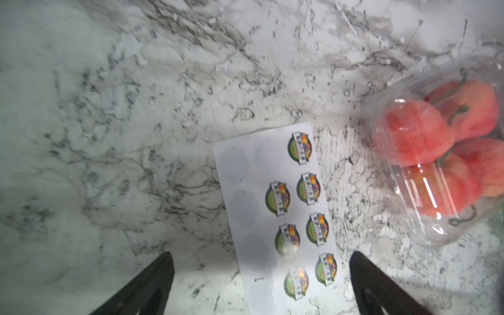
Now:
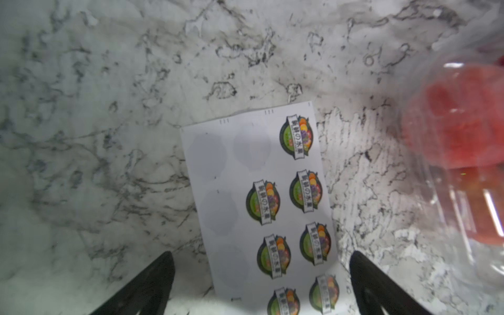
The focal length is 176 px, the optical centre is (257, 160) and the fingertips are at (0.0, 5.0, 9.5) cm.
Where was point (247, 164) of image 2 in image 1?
[265, 169]
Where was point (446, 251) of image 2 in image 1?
[408, 226]
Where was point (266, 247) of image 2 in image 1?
[281, 234]
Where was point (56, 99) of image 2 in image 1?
[110, 122]
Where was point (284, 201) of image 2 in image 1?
[293, 197]
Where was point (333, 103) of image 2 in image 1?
[324, 123]
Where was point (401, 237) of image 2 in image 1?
[378, 220]
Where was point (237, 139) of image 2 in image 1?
[257, 151]
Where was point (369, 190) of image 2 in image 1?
[353, 186]
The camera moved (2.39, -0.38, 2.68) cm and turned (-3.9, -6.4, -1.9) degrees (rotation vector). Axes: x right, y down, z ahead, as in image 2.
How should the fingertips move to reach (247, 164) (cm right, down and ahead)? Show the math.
Match in image 1: (265, 169)
Lens distortion: small
Corrected for the turn = (265, 169) rotated by (3.9, 6.4, 1.9) degrees = (285, 158)
Parallax in x = 285 - 247 = 38 px
Pixels from centre = 285 - 257 = 28 px
Depth = (focal length * move right - pixels from centre * move ahead) / parallax = (176 * 2.39 - 28 * 2.68) / 38 = (420.64 - 75.04) / 38 = 345.6 / 38 = 9.1 cm
Right of the camera = (x - centre x) * depth / focal length = (247 - 257) * 9.1 / 176 = -0.5 cm
Down from the camera = (y - centre y) * depth / focal length = (164 - 160) * 9.1 / 176 = 0.2 cm
From the fingertips = (right, down, depth) - fingertips = (-0.5, 0.2, 9.1) - (0.0, 5.0, 9.5) = (-0.5, -4.8, -0.4) cm
Would closing now pinch that exact spot? no
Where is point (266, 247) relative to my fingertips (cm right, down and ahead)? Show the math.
Match in image 1: (281, 234)
Lens distortion: small
Corrected for the turn = (281, 234) rotated by (3.9, 6.4, 1.9) degrees = (298, 223)
Parallax in x = 298 - 266 = 32 px
Pixels from centre = 298 - 257 = 41 px
Depth = (focal length * move right - pixels from centre * move ahead) / parallax = (176 * 2.39 - 41 * 2.68) / 32 = (420.64 - 109.88) / 32 = 310.76 / 32 = 9.7 cm
Right of the camera ~ 0.5 cm
Down from the camera ~ 4.5 cm
From the fingertips = (right, down, depth) - fingertips = (0.5, 4.5, 9.7) - (0.0, 5.0, 9.5) = (0.5, -0.5, 0.2) cm
Would closing now pinch that exact spot? yes
